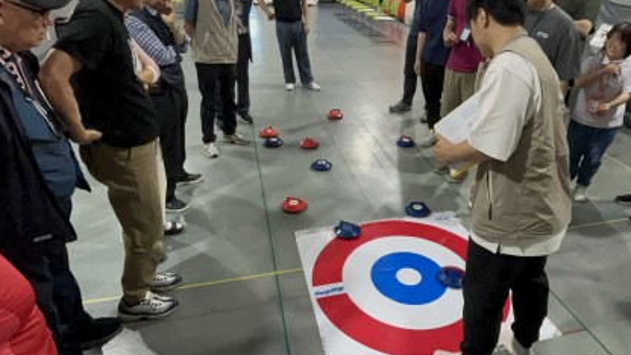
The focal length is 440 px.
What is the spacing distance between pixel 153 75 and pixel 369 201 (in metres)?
1.94

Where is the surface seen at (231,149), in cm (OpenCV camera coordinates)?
(-82, -28, 443)

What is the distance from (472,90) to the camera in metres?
3.51

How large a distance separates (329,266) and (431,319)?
2.33 ft

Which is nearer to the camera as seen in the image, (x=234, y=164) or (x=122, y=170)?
(x=122, y=170)

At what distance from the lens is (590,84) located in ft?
9.99

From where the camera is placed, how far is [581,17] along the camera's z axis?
3263 millimetres

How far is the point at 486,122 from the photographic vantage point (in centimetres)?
137

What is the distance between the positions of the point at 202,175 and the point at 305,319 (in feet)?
6.37

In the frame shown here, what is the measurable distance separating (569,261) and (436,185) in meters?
1.24

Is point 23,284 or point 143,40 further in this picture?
point 143,40

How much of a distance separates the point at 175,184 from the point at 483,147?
103 inches

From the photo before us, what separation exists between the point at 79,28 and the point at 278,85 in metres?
4.83

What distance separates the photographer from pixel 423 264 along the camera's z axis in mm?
2781

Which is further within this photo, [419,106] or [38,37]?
[419,106]

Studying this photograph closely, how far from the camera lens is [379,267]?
2.76m

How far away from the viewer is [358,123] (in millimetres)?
5064

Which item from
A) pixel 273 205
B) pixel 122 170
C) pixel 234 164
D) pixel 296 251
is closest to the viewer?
pixel 122 170

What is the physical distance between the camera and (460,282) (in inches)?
101

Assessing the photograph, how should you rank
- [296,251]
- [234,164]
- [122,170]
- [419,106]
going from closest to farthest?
[122,170] < [296,251] < [234,164] < [419,106]

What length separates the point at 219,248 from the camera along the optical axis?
3.01m

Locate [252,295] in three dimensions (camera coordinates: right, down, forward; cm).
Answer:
(-35, 68, 260)

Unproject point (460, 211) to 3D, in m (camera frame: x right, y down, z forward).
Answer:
(1.13, 0.26, 3.35)
